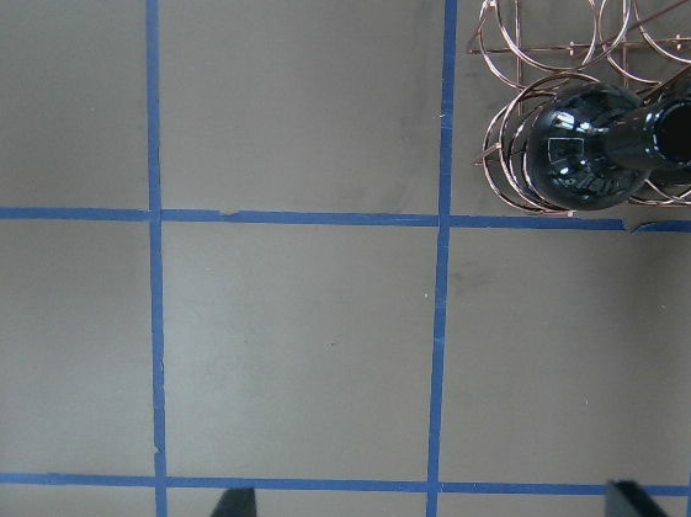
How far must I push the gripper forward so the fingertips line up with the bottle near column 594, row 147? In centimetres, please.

14.6 cm

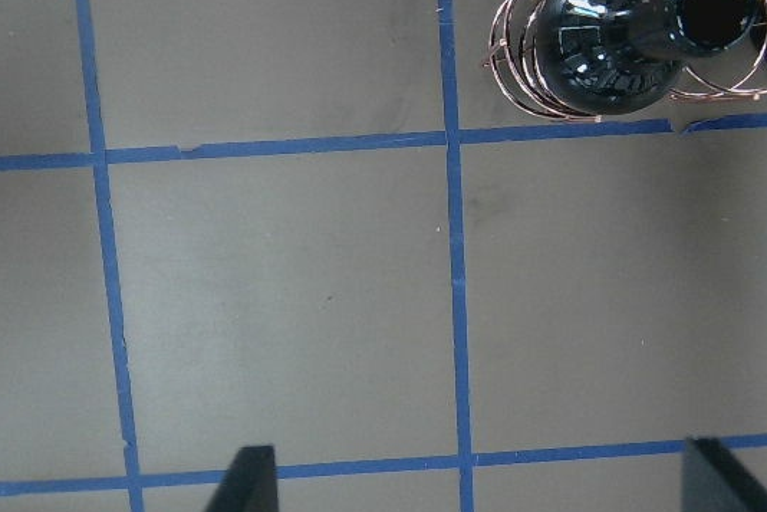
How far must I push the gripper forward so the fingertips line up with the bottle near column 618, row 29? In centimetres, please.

12.4 cm

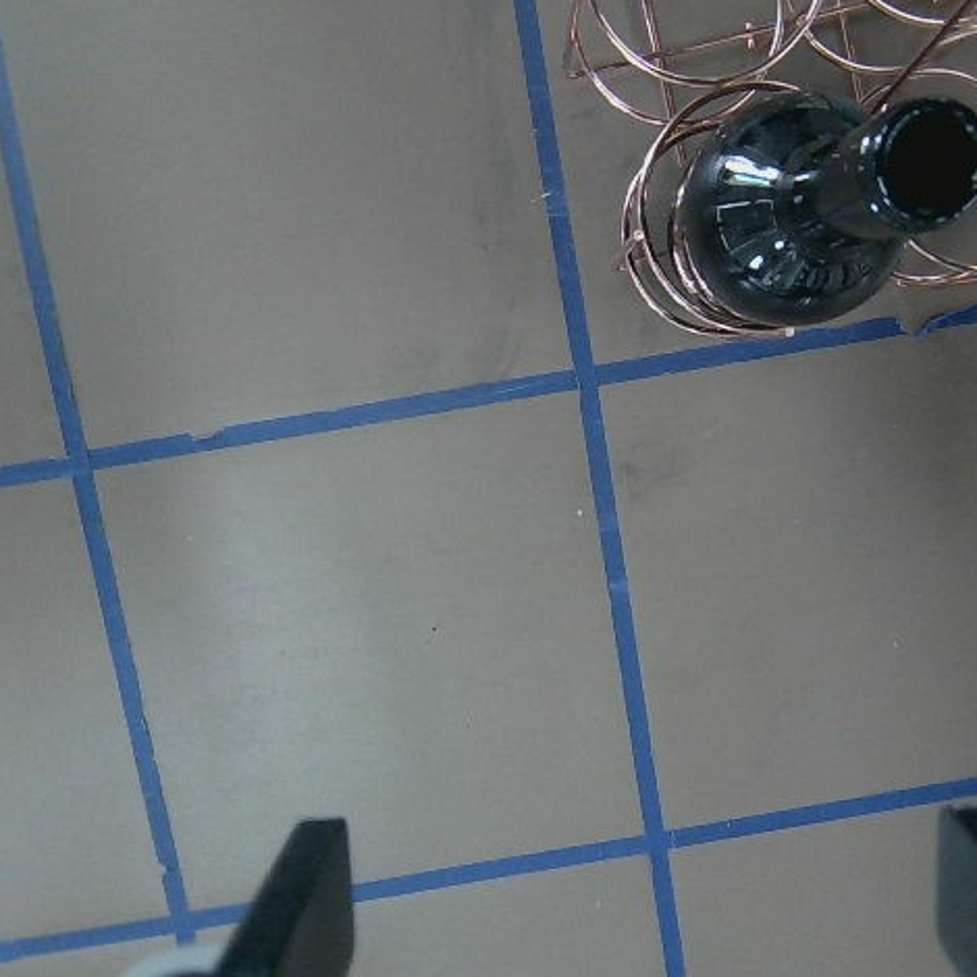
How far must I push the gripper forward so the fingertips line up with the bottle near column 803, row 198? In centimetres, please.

11.7 cm

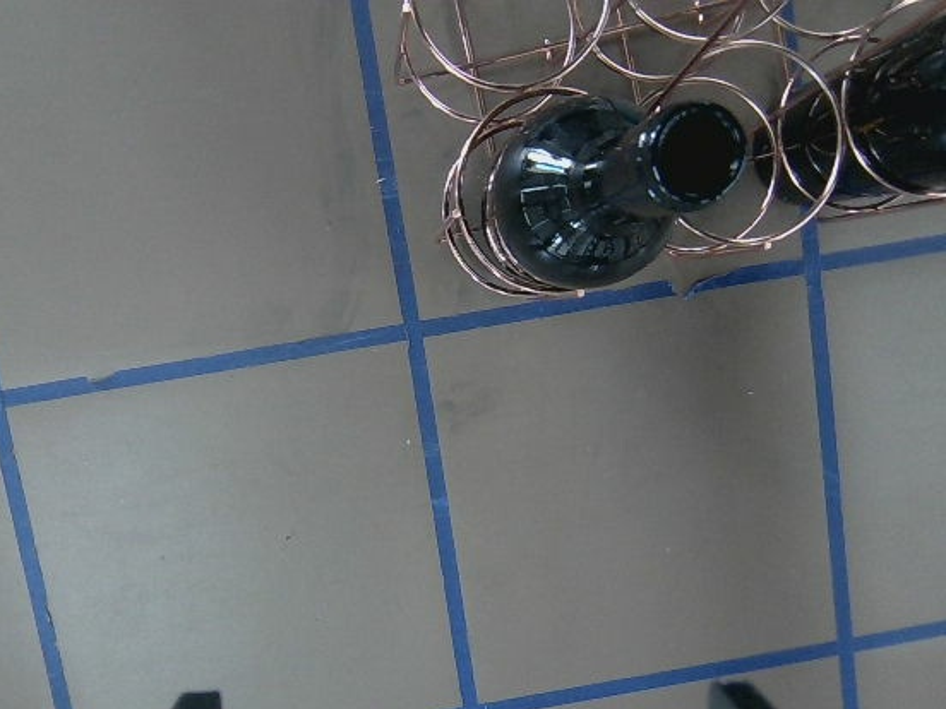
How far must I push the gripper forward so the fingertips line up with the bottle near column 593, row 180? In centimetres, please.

11.6 cm

